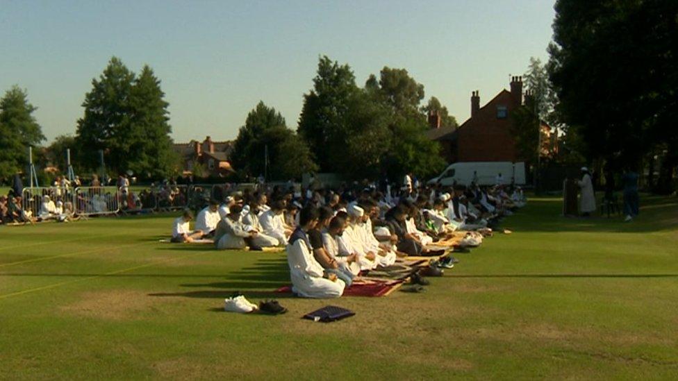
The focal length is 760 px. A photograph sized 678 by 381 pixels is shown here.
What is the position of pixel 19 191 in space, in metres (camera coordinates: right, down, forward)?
(-12.97, 0.03, 30.78)

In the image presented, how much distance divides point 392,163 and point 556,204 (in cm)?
2047

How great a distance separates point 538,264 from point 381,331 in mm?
7664

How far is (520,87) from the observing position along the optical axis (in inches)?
3100

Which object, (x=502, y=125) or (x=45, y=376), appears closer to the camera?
(x=45, y=376)

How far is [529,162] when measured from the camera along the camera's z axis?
71000 millimetres

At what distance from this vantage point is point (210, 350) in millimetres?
8391

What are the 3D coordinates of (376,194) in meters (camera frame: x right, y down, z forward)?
(1.27, 0.14, 25.92)

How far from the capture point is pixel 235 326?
9594 millimetres

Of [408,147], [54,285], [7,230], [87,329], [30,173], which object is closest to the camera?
[87,329]

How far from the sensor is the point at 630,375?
7.29 meters

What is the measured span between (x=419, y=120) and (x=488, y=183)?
886 cm

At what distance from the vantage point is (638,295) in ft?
39.0

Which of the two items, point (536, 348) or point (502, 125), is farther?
point (502, 125)

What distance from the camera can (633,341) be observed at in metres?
8.69

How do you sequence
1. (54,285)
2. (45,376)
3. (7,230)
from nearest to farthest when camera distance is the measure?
(45,376) → (54,285) → (7,230)

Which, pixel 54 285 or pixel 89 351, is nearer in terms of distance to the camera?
pixel 89 351

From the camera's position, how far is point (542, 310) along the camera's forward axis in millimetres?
10562

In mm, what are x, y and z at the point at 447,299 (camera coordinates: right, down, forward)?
(1648, 1664, 11555)

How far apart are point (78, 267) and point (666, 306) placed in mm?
11314

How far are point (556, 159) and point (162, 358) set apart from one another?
68.8m

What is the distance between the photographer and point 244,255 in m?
18.0

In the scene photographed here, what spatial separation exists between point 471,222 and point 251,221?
986 cm
